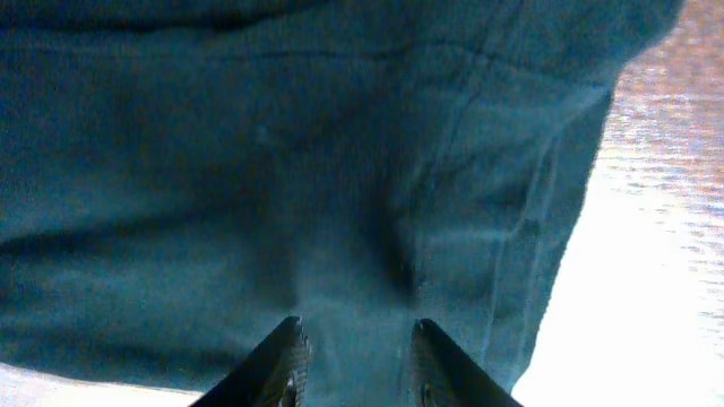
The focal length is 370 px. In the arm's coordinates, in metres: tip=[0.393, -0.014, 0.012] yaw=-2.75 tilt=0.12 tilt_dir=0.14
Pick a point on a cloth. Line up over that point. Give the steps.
Cloth: at (310, 159)
Where the gripper would land: (365, 296)
Gap right in the image ≈ -0.016 m
Gap up in the image ≈ 0.041 m
Image right, in the arm's axes = (cos(yaw), sin(yaw)) = (cos(-2.75), sin(-2.75)) = (-0.924, -0.382)
Image up, in the arm's axes = (-sin(yaw), cos(yaw)) = (0.382, -0.924)
Move = gap right × image right + gap up × image up = -0.016 × (-0.924, -0.382) + 0.041 × (0.382, -0.924) = (0.030, -0.032) m
Target = tip + move = (0.393, -0.014) + (0.030, -0.032) = (0.423, -0.046) m
Distance to move = √(0.030² + (-0.032)²) = 0.044 m
Lined up already (within 0.02 m)? 0.044 ≥ 0.02, so no
